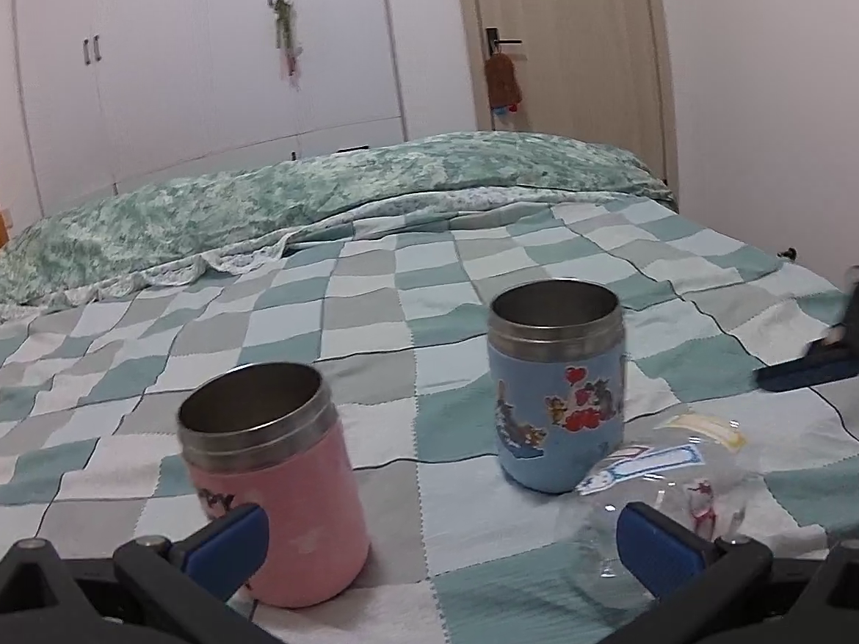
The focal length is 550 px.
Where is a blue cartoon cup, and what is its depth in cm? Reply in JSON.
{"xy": [556, 389], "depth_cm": 28.4}
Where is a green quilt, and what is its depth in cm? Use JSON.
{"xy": [316, 198], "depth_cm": 103.9}
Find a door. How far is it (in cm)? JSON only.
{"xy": [558, 7], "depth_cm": 189.4}
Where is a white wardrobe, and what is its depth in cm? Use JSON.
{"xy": [205, 29], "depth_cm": 176.3}
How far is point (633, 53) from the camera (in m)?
2.001
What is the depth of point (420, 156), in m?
1.076
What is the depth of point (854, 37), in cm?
103.4
